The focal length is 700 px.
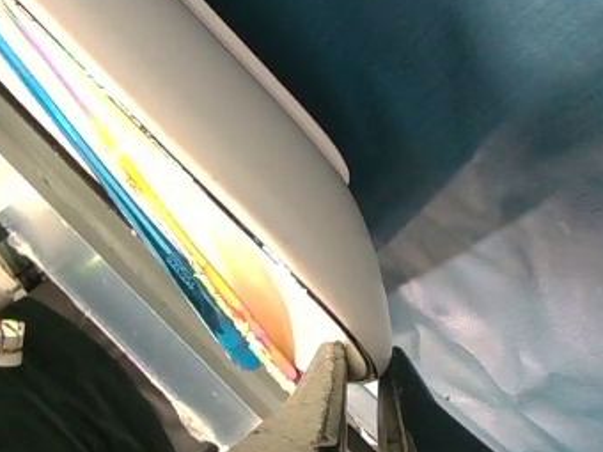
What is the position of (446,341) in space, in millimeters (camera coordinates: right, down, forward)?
(43, 35, 204)

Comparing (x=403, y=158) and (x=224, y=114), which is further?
(x=403, y=158)

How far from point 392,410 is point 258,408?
15.02 inches

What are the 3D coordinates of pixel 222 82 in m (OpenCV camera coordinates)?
(-0.013, -0.024, 0.121)

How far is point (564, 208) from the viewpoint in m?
0.129

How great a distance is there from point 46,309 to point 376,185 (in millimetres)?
992

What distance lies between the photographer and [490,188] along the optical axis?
0.142 metres

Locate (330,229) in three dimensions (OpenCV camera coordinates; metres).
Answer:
(0.005, 0.001, 0.125)

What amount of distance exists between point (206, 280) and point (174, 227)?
0.020m

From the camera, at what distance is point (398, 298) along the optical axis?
0.687 feet

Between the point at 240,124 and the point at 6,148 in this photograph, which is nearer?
the point at 240,124

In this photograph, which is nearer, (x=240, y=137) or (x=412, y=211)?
(x=240, y=137)

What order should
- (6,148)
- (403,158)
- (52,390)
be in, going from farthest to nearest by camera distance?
(52,390), (6,148), (403,158)

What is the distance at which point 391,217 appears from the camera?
7.10 inches

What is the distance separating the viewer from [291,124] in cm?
12.9

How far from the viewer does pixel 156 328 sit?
0.582m

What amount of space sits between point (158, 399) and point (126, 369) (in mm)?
63

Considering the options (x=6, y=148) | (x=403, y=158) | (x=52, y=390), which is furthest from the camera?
(x=52, y=390)

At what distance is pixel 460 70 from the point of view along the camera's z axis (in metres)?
0.126

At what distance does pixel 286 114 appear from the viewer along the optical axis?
5.16 inches

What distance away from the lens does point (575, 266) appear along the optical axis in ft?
0.455
